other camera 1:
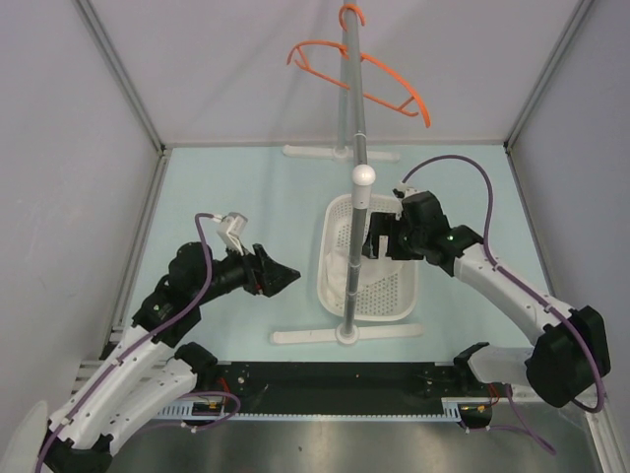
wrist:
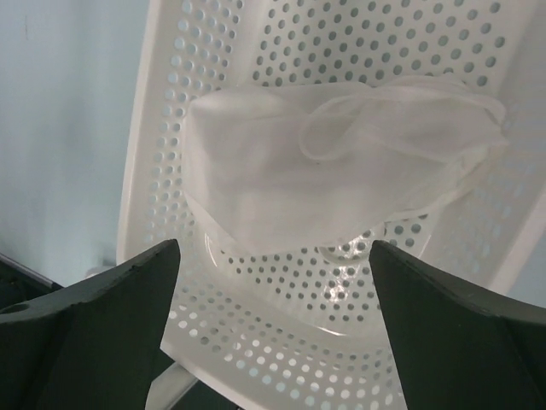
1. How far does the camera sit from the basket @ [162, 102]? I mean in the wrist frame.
0.235 m.
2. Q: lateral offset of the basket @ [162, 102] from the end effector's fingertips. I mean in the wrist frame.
Left by 0.079 m.
